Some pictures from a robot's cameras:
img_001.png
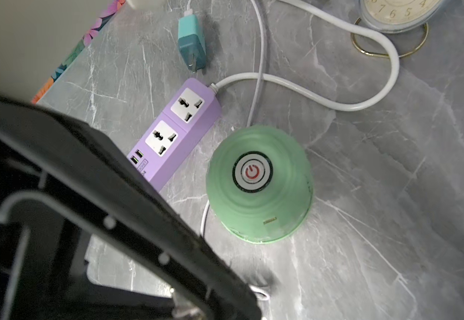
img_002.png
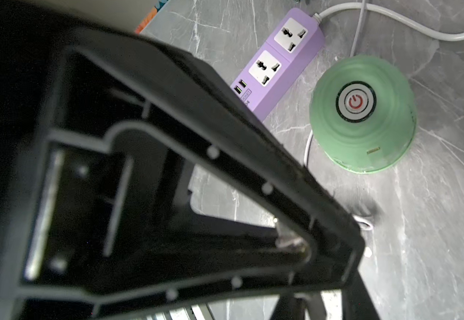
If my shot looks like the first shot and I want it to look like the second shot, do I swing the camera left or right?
Left.

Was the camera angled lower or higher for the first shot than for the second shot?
Higher.

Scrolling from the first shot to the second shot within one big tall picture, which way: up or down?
Down.

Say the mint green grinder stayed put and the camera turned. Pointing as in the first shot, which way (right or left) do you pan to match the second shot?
Left.

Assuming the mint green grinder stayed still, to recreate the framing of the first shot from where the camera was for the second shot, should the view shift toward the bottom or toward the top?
Toward the top.

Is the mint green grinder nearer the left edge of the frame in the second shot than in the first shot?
No.

